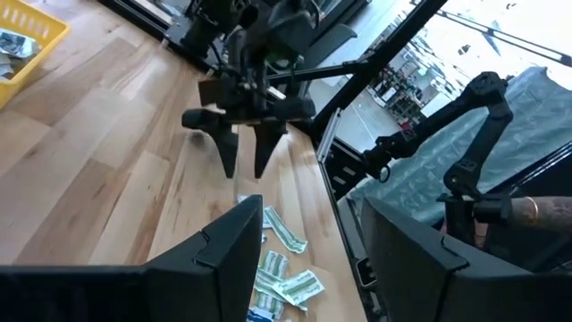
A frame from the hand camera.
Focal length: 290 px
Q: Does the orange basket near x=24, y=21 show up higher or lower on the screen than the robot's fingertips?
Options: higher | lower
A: higher
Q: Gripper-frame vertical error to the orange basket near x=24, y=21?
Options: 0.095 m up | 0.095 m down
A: 0.095 m up
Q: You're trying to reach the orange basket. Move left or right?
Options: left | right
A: left
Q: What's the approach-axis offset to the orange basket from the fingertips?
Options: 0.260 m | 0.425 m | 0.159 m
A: 0.260 m
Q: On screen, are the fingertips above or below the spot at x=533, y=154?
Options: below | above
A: below
